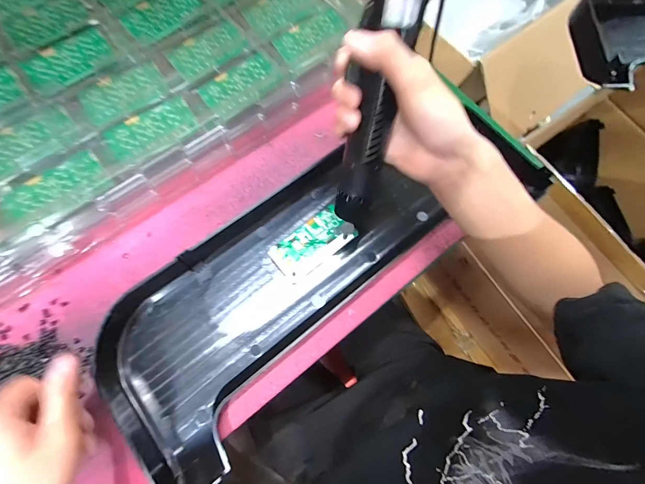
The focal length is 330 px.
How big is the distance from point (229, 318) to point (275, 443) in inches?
11.30

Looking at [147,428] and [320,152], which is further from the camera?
[320,152]

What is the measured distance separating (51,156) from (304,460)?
1.663ft

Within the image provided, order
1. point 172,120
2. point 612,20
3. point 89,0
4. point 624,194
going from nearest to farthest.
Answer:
1. point 172,120
2. point 89,0
3. point 612,20
4. point 624,194

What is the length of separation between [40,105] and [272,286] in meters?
0.330

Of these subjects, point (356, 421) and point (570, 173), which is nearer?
point (356, 421)

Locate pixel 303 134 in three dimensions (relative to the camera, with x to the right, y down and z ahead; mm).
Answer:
(-25, -138, 421)

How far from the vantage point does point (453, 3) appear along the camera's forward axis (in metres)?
0.982

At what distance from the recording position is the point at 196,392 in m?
0.325

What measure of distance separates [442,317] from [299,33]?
30.08 inches

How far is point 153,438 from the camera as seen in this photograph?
0.305 meters

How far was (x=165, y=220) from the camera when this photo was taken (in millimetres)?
378

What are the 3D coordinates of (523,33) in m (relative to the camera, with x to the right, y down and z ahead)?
(0.528, -0.548, 0.881)

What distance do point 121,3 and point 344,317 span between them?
1.557 ft

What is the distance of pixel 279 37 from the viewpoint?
1.364ft

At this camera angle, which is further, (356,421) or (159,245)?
(356,421)

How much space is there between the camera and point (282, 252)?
1.197 feet

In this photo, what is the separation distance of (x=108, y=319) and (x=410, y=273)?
312 millimetres

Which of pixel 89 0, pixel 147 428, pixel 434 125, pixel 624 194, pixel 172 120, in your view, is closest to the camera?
pixel 434 125

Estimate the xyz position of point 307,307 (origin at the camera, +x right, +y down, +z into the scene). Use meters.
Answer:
(-0.017, 0.071, 0.353)

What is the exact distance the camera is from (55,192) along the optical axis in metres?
0.333

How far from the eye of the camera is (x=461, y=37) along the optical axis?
1.056 metres

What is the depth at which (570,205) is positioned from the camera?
441 mm
